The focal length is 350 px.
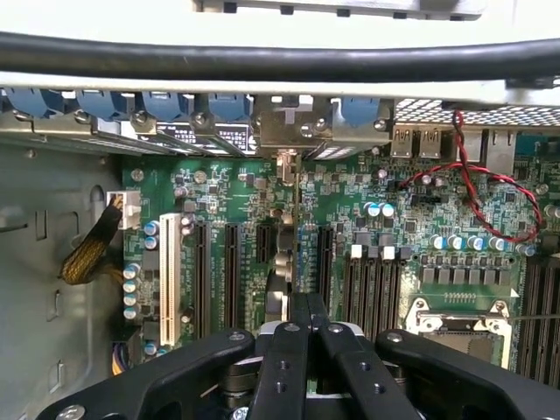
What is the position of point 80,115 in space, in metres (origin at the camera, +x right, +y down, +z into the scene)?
(-0.067, -0.033, 0.115)

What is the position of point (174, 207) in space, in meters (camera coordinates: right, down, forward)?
(-0.070, -0.004, 0.230)

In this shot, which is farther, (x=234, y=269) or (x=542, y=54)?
(x=234, y=269)

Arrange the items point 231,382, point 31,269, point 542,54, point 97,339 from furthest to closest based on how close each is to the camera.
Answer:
point 97,339 → point 31,269 → point 231,382 → point 542,54

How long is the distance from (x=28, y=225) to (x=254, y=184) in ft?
0.410

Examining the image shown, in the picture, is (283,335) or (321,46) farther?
(283,335)

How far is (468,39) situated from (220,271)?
194 mm

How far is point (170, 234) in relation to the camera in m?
0.218

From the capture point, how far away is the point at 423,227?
231mm

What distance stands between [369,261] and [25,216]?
7.30 inches

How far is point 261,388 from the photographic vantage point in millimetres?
79

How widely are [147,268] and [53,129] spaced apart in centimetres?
13.1

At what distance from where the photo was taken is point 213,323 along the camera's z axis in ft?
0.770

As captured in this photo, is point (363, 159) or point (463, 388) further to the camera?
point (363, 159)

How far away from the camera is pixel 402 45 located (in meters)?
0.074

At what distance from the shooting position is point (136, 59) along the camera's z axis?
0.070 metres

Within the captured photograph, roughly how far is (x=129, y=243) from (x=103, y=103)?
0.478 ft

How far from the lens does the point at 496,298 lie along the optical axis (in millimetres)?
236

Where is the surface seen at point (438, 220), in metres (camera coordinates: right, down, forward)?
(0.107, 0.004, 0.231)

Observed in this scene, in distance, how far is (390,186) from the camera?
8.95 inches

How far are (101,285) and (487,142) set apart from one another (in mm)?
251

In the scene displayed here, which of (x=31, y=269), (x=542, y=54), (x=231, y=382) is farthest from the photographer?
(x=31, y=269)

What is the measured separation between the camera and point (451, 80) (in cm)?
7.3
